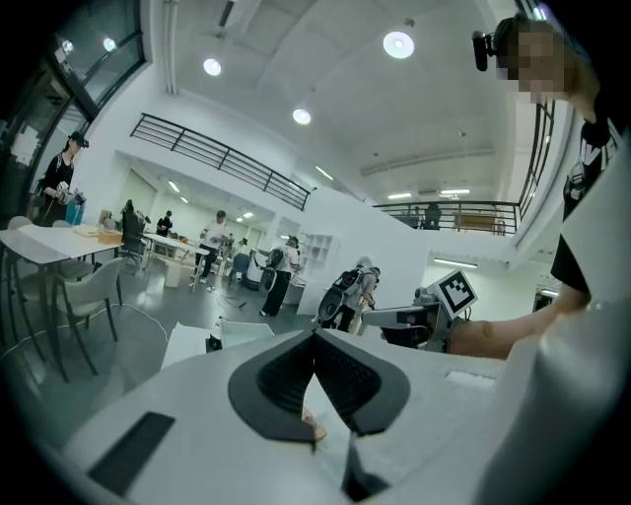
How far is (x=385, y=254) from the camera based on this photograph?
8.534 feet

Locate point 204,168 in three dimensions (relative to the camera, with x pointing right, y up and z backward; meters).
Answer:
(-3.210, 2.483, -3.383)

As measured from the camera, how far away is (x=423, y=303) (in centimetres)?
21.6

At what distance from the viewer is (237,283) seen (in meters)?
3.907

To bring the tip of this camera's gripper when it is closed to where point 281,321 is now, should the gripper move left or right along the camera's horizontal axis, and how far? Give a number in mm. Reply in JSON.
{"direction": "left", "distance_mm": 621}

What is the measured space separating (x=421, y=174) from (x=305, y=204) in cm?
502.0

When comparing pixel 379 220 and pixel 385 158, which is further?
pixel 385 158

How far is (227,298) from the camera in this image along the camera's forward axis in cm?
264.2

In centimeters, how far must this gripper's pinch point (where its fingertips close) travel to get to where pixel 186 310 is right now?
251.2

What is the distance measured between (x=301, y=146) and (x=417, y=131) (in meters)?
4.170

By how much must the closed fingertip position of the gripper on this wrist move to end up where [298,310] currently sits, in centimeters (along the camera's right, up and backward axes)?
(-38.9, -118.8, -303.9)

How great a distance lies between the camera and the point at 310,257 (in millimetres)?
3946

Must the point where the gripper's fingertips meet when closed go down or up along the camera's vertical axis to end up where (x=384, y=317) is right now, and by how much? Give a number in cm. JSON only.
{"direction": "down", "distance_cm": 5.0}

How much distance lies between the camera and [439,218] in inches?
133.51

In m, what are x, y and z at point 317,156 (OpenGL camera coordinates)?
(0.095, 3.962, -5.430)

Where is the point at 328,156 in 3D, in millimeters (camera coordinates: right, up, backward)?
(554, 4103, -5613)

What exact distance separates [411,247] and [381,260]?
0.596 metres

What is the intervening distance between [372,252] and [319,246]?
1406mm

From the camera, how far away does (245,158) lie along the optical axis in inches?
161.10

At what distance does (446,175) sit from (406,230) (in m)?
4.842

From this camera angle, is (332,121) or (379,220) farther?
(332,121)

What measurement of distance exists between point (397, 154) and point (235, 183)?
5.944m

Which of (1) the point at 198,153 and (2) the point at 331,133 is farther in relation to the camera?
(2) the point at 331,133

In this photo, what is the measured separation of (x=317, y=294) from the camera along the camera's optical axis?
331.6 centimetres

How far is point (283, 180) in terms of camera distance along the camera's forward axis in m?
4.934
